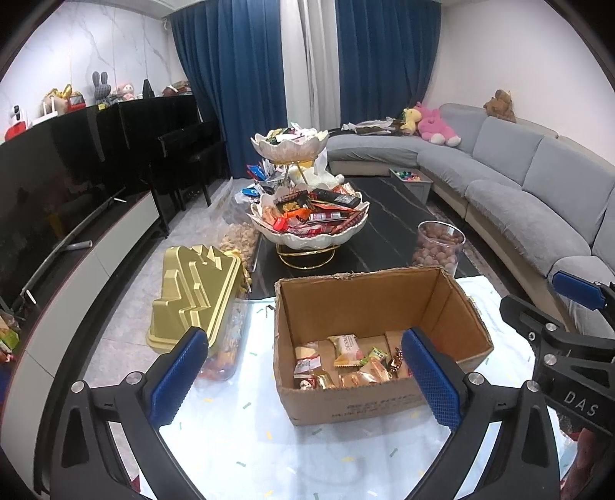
<question>Okay, the surface at 130,188 versus the surface at 226,144: which one's closer to the camera? Tell me briefly.</question>
<answer>Closer: the surface at 130,188</answer>
<question>Okay, the surface at 208,367 versus the surface at 203,125: which one's closer to the camera? Tell me briefly.</question>
<answer>Closer: the surface at 208,367</answer>
<question>Okay, the surface at 321,100 versus the surface at 198,160: which one's closer to the camera? Tell me briefly.</question>
<answer>Closer: the surface at 198,160</answer>
<question>What's the depth to the surface at 229,147? Tell me briefly.</question>
<answer>Roughly 7.5 ft.</answer>
<question>How far is the surface at 321,100 away from the surface at 130,188? Tell me briefly.</question>
<answer>About 6.7 ft.</answer>
<question>Distance of the surface at 208,367 relative to the surface at 226,144? Tell me briefly.</question>
<answer>Close to 8.3 ft.</answer>
